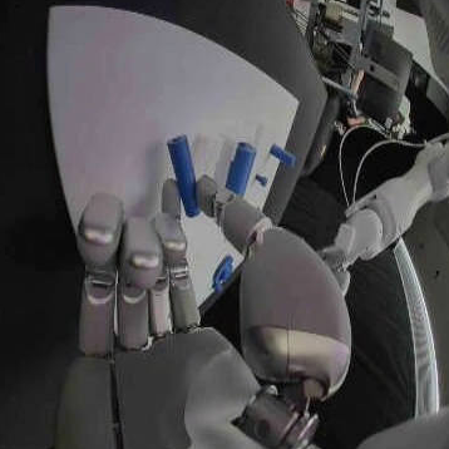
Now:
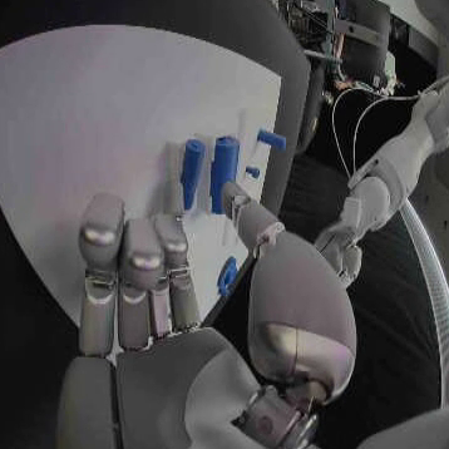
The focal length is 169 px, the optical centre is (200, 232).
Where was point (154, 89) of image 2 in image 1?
[195, 89]
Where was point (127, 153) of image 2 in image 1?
[165, 136]
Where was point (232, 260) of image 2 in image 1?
[229, 258]
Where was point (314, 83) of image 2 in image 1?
[328, 111]
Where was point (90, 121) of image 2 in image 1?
[143, 99]
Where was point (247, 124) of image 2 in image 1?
[262, 138]
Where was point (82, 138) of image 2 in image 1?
[133, 112]
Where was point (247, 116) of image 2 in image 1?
[264, 129]
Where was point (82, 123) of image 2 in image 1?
[135, 99]
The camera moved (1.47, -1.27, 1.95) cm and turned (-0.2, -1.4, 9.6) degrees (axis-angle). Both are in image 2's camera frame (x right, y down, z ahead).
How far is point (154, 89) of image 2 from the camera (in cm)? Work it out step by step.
In image 1: (195, 89)
Lens distortion: too large to triangulate
Depth: about 9.6 cm
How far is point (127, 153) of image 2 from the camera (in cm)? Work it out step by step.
In image 1: (165, 136)
Lens distortion: too large to triangulate
Depth: about 10.0 cm
